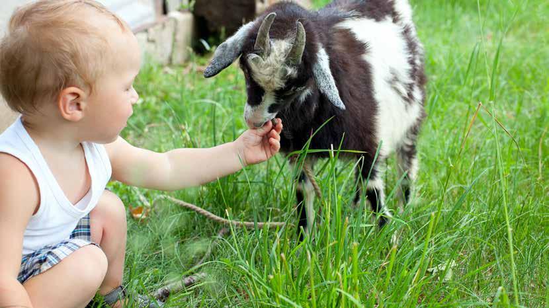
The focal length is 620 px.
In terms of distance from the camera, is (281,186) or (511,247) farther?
(281,186)

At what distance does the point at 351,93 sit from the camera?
2457 mm

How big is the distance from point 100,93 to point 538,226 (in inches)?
65.4

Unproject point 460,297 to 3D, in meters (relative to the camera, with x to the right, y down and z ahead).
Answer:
(0.62, 0.48, 2.08)

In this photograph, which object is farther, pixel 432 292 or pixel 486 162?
pixel 486 162

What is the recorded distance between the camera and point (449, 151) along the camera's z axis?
3.13 m

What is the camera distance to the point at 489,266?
2.07m

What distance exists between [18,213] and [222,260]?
692 millimetres

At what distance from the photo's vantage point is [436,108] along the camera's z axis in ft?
12.3

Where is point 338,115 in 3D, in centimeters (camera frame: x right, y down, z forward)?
(25, -15, 242)

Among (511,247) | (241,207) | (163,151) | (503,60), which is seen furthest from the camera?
(503,60)

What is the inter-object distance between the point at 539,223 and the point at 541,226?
0.04 meters

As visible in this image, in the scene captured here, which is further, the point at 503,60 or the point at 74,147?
the point at 503,60

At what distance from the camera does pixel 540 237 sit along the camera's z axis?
2.28 metres

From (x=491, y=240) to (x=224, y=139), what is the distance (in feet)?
4.26

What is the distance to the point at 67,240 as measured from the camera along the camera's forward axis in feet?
6.30

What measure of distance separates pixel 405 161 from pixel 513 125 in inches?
36.4

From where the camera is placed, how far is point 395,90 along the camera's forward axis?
2768mm

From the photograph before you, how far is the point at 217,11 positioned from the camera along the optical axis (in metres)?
5.39

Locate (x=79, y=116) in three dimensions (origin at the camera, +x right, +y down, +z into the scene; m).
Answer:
(-0.56, -0.11, 1.78)

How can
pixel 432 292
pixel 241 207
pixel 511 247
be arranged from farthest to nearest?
pixel 241 207, pixel 432 292, pixel 511 247

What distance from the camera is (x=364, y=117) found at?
8.25 ft

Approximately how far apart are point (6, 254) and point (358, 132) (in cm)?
139
